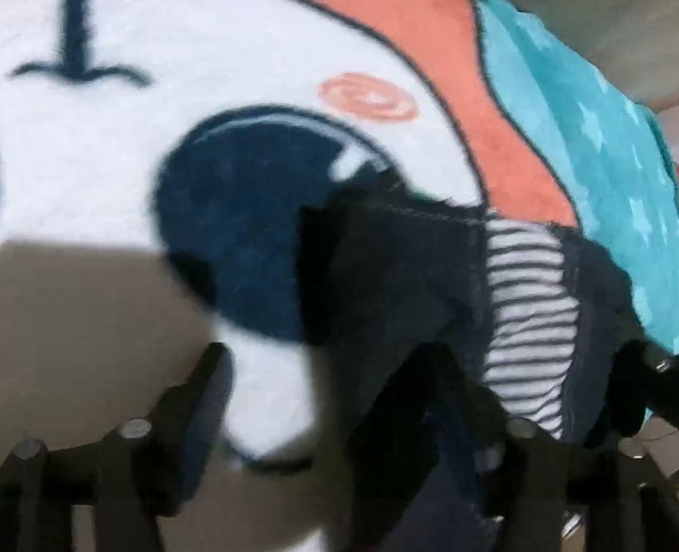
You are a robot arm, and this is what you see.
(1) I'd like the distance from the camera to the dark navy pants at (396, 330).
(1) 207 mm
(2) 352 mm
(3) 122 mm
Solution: 3
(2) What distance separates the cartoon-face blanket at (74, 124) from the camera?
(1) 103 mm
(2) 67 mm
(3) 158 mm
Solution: 1
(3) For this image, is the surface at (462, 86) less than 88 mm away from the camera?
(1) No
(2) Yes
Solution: 1
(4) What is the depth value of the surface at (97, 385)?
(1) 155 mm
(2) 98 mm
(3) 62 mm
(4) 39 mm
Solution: 2
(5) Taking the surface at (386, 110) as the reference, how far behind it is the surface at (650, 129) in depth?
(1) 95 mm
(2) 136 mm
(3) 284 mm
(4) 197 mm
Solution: 3
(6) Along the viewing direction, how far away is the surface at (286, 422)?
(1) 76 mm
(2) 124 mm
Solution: 2
